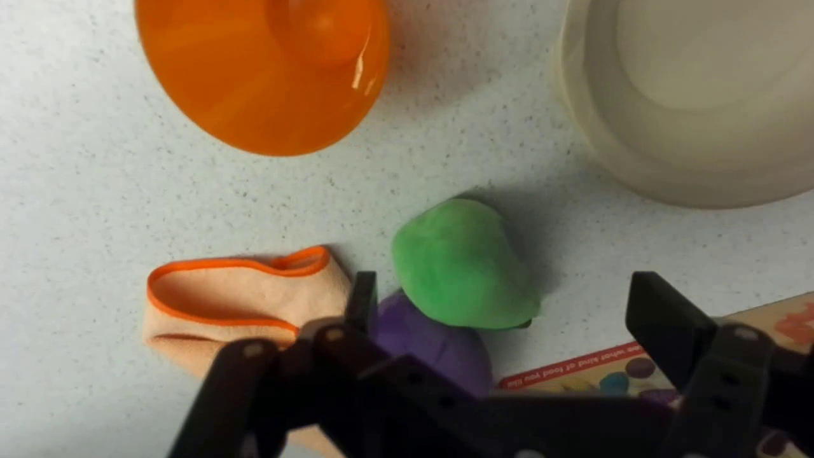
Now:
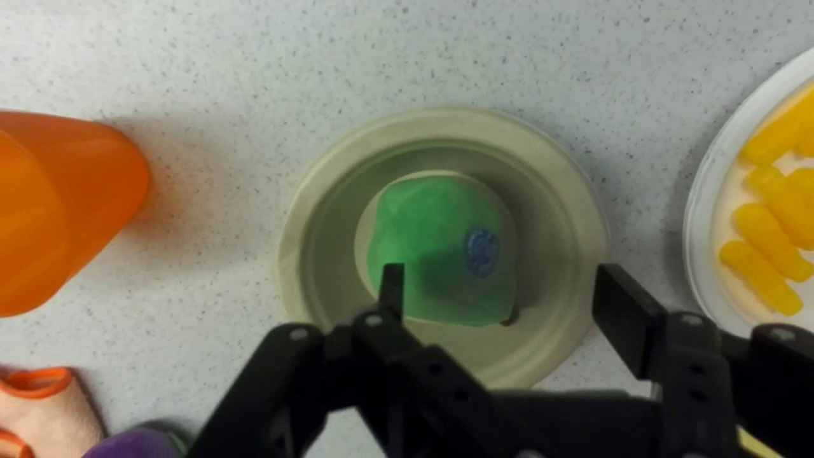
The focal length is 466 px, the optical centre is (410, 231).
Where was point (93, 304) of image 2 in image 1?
[334, 172]
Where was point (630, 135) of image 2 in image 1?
out of view
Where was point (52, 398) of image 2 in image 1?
[319, 273]
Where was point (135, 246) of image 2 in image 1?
hidden
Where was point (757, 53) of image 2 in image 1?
out of view
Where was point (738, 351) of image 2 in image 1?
on the gripper
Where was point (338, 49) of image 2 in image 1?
out of view
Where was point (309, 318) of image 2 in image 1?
[602, 113]
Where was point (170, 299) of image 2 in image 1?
[411, 148]
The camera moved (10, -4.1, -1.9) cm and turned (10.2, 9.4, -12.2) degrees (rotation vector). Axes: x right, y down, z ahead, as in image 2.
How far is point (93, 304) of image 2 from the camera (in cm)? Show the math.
Match in image 1: (334, 172)
Lens distortion: small
Without the rotation = (334, 172) rotated by (-10.2, -9.4, 12.2) degrees = (260, 231)
Shift in x = 260 - 93 = 167 px
Pixels from centre = 260 - 410 = -150 px
Depth = (focal length × move right - pixels from centre × move ahead) / shift = (466 × 10 - (-150) × (-1.9)) / 167 = (4660 - 285) / 167 = 4375 / 167 = 26.2 cm
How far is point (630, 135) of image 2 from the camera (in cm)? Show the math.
Match in image 1: out of view, so can't triangulate
Estimated depth ≈ 23.3 cm
